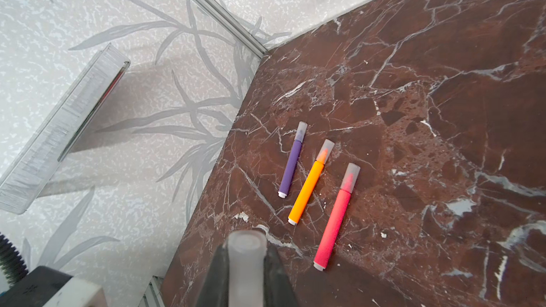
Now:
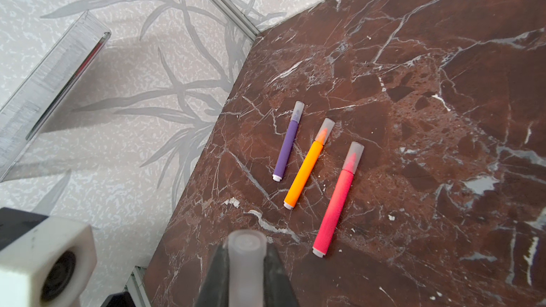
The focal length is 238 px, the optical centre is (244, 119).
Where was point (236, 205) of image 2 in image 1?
[245, 219]
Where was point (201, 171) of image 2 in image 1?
[213, 185]
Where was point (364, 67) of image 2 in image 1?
[361, 91]
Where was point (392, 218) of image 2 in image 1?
[384, 235]
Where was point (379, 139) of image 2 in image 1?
[374, 160]
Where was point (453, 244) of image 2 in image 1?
[436, 260]
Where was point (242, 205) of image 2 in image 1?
[251, 220]
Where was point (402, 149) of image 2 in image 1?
[394, 171]
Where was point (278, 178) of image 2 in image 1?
[284, 195]
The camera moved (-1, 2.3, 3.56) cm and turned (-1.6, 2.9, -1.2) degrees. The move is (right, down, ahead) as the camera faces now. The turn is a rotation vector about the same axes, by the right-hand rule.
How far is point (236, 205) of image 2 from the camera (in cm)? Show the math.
In image 1: (245, 219)
Lens distortion: small, but non-square pixels can throw off triangulation
Estimated depth ≈ 43.4 cm
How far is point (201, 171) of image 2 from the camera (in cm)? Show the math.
In image 1: (213, 185)
Lens distortion: small
With the camera's turn undone = (213, 185) rotated by (1.6, -2.9, 1.2) degrees = (200, 178)
Disparity in y = 178 − 171 = 7 px, too small to triangulate
Estimated depth ≈ 59.3 cm
